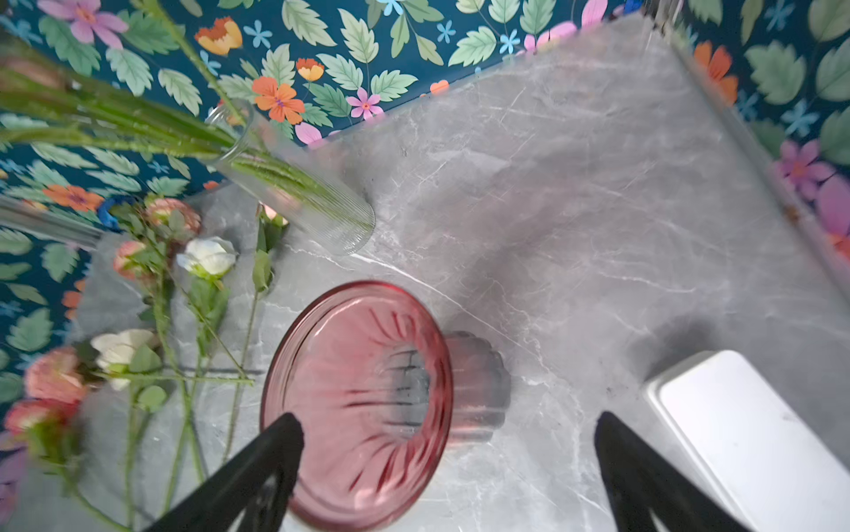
**Question:** Along the gripper's forward direction, how far do the fingertips have left to the vase at (264, 163)?
**Answer:** 9.3 inches.

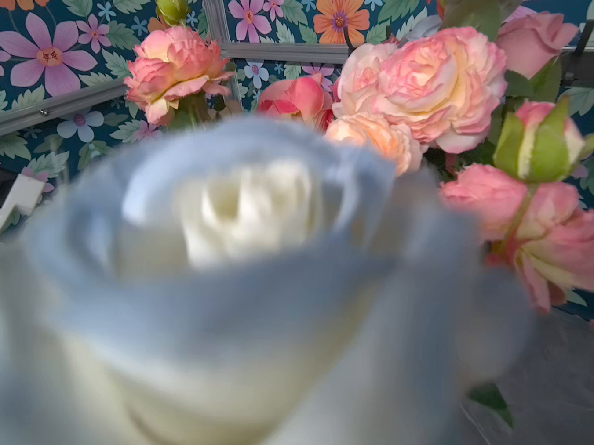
**Question:** Along the gripper's forward direction, how far do the fingertips have left to the pink rose at (362, 128)?
**Answer:** 4.8 inches.

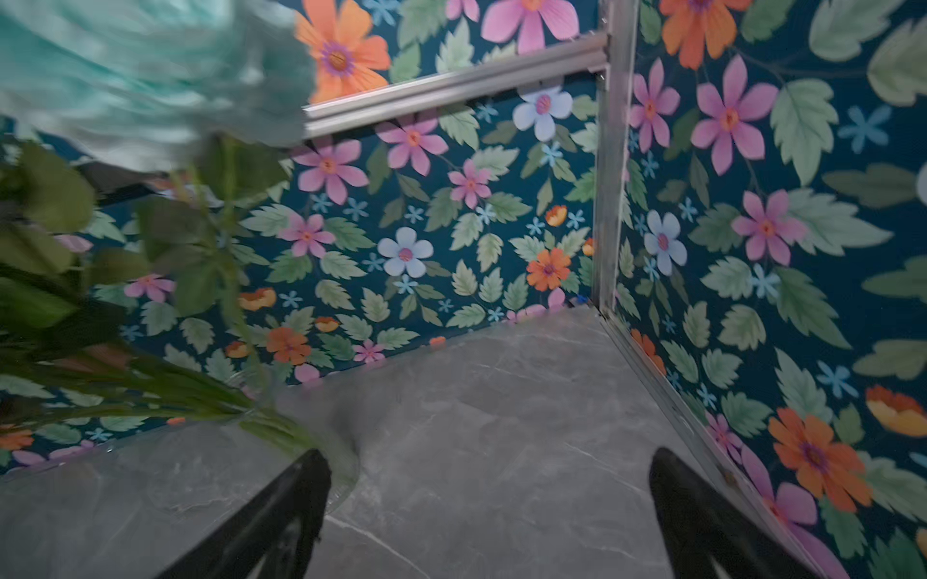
**Question:** Along the gripper's forward direction, how far do the fingertips have left to the pale blue-white peony at (130, 77)?
**Answer:** 1.7 inches.

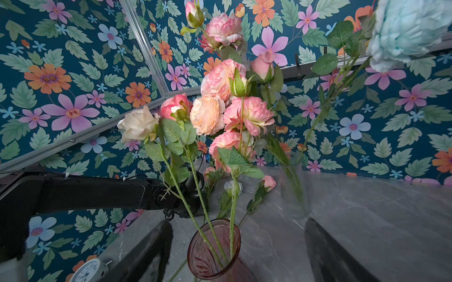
**Question:** Along the gripper's forward direction, how far do the fingertips have left to the vase at (294, 193)?
**Answer:** 11.6 inches.

